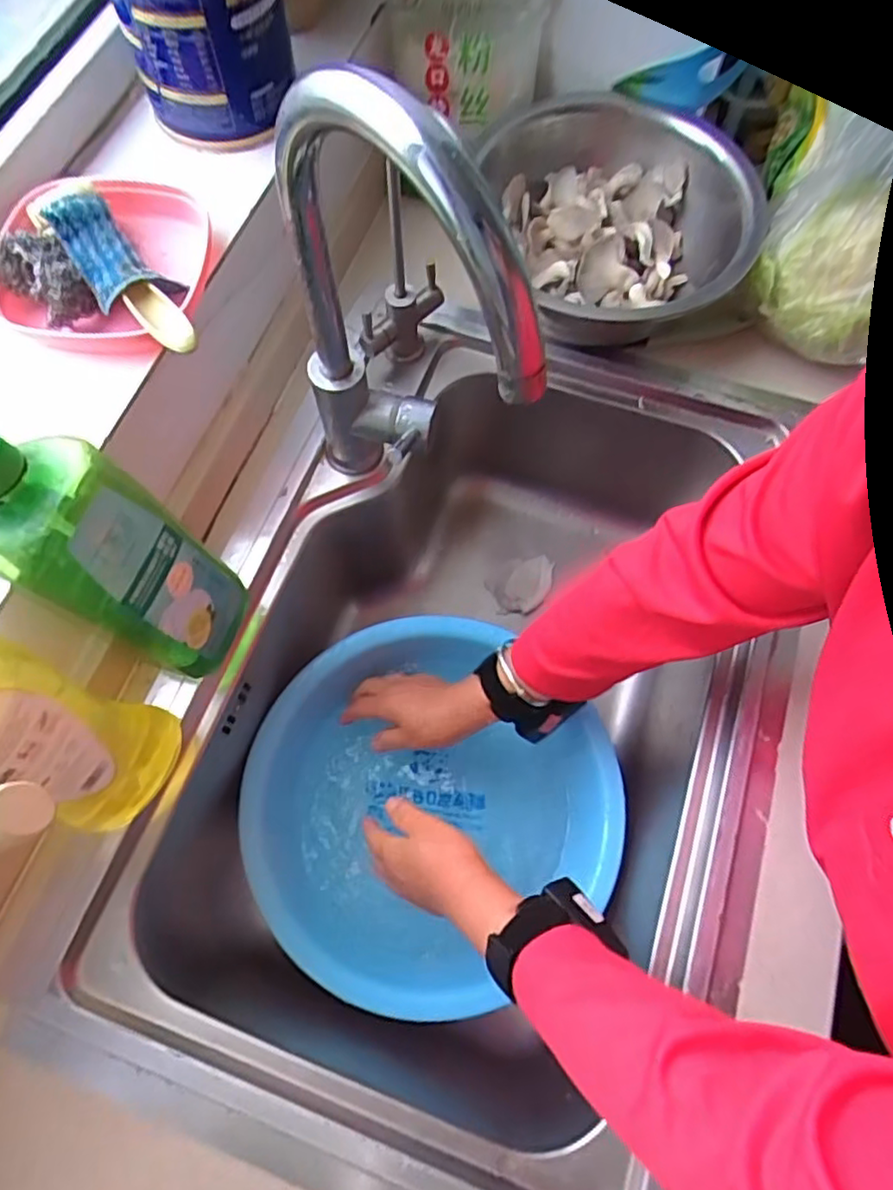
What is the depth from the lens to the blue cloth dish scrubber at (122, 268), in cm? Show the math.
Opposite edges: (52, 191), (180, 354)
True size across the line of sight ≈ 14.4 cm
Size in the image = √((180 − 52)² + (354 − 191)²) = 207 px
Focal length ≈ 640 px
Distance = focal length × true size ÷ size in the image = 640 × 14.4 ÷ 207 = 44.5 cm
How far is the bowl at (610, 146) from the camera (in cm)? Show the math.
Opposite edges: (567, 94), (660, 332)
True size across the line of sight ≈ 24.3 cm
Size in the image = √((660 − 567)² + (332 − 94)²) = 256 px
Distance = focal length × true size ÷ size in the image = 640 × 24.3 ÷ 256 = 60.8 cm
